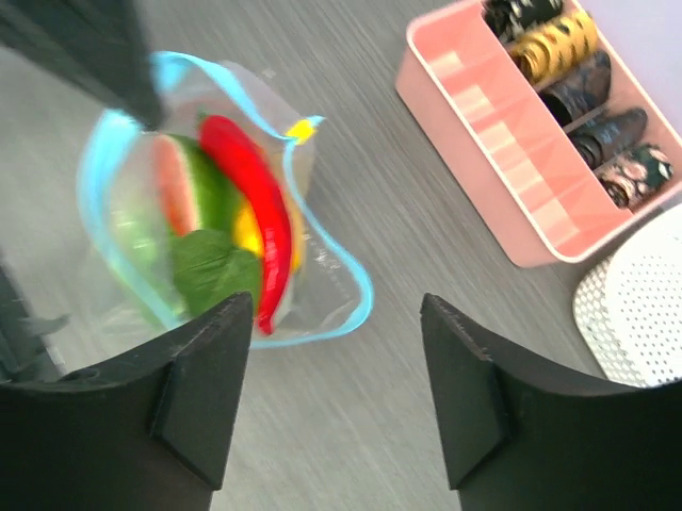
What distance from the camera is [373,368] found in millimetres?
433

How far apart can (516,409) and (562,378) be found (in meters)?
0.012

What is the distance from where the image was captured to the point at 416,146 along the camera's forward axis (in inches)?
19.86

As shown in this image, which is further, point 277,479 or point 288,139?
point 277,479

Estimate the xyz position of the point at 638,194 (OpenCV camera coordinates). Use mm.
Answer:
(322, -66, 449)

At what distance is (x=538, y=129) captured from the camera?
0.489 metres

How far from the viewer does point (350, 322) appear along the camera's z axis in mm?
437

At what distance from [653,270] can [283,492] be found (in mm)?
507

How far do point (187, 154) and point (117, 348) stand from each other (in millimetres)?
235

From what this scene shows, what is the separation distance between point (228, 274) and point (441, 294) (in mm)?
283

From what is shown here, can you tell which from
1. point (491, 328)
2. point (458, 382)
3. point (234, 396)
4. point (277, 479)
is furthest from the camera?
point (491, 328)

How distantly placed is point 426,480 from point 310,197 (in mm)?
318

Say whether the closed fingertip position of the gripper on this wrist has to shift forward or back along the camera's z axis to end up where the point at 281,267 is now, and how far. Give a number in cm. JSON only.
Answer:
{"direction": "forward", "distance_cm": 7.8}

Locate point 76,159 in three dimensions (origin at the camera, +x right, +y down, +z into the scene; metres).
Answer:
(-0.275, -0.099, 0.426)

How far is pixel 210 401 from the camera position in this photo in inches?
4.08

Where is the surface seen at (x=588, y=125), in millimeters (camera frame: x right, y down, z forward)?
(284, -150, 477)

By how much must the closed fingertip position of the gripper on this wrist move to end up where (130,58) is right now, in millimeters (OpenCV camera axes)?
(-88, -102, 27)

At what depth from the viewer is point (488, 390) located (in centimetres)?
8.2

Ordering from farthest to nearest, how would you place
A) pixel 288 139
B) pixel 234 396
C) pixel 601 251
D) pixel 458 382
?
pixel 601 251, pixel 288 139, pixel 234 396, pixel 458 382

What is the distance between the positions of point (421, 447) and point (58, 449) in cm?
42.4

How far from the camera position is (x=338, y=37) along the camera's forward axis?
521 mm

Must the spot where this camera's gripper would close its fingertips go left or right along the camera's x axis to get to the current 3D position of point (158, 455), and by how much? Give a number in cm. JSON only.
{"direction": "left", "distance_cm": 3.1}

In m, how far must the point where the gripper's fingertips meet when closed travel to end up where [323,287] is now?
0.294

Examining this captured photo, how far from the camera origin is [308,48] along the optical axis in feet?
1.670

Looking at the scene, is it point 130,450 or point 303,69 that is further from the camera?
point 303,69

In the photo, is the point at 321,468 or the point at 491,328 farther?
the point at 491,328

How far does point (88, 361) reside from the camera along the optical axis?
0.386 m
